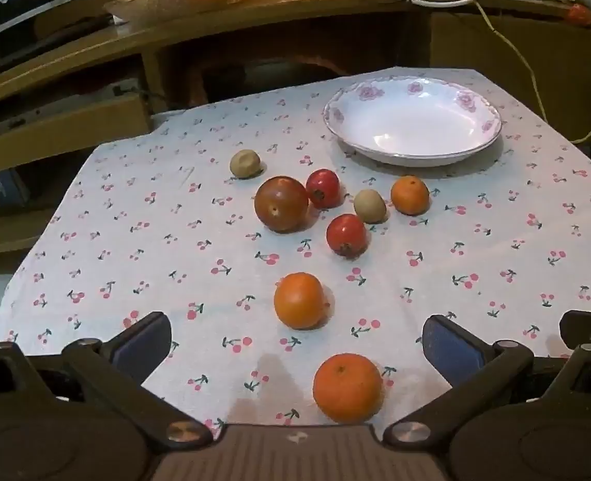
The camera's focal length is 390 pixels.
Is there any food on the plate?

No, it's empty.

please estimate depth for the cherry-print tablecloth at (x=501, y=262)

About 24.5 cm.

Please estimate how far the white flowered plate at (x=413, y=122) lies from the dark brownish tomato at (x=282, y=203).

It comes to 19.9 cm.

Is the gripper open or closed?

The gripper is open.

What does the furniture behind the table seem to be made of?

It seems to be made of wood.

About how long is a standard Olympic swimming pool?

About 50 metres

